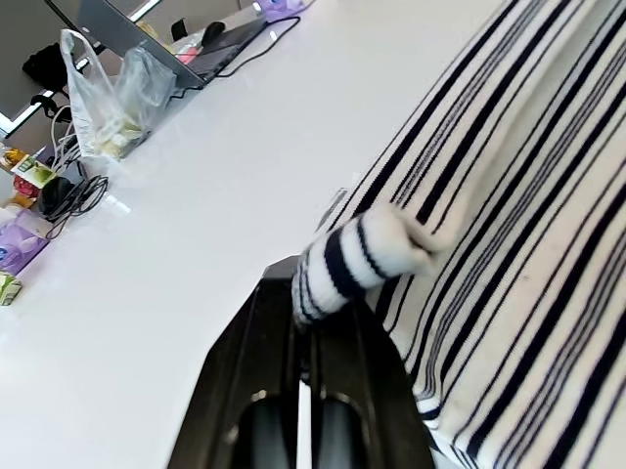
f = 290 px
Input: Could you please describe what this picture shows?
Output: A black gripper is pinching a piece of striped fabric over a white table, with a laptop, plastic bag, cables and other clutter in the background.
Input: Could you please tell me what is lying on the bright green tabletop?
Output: The tabletop is white, with striped fabric on it.
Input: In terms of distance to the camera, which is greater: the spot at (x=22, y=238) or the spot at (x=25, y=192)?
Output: I think the spot at (x=25, y=192).
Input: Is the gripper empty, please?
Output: No, it's holding fabric.
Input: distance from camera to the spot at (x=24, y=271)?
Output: Around 0.545m.
